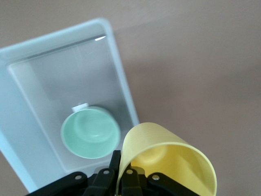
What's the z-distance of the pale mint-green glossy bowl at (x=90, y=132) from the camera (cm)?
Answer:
Around 39.0 cm
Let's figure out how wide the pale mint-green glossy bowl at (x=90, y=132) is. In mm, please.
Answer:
Around 120 mm
